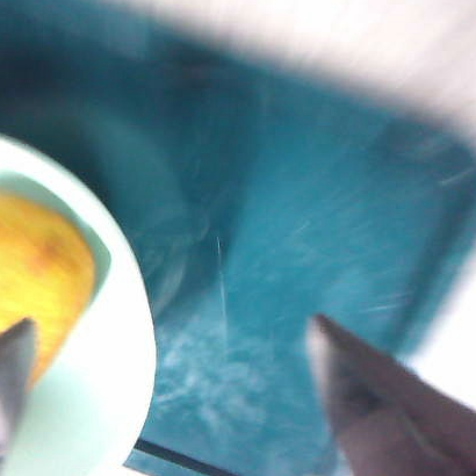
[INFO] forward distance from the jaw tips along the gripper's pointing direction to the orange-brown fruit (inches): 1.3
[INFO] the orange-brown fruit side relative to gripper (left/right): left
